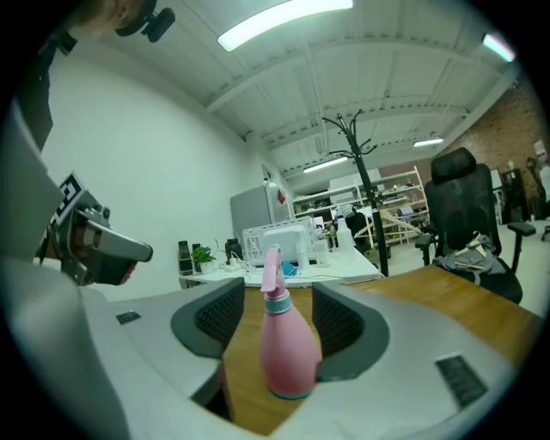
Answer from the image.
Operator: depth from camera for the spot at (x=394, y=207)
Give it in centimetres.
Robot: 249.9 cm.
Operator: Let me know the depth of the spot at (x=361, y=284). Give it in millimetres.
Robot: 359 mm.
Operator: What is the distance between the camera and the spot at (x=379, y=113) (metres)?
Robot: 1.680 m.
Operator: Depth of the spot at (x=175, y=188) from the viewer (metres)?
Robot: 0.931 m.
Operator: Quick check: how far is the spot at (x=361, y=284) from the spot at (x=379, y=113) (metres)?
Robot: 3.047 m.
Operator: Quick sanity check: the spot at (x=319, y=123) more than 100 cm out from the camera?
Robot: Yes.
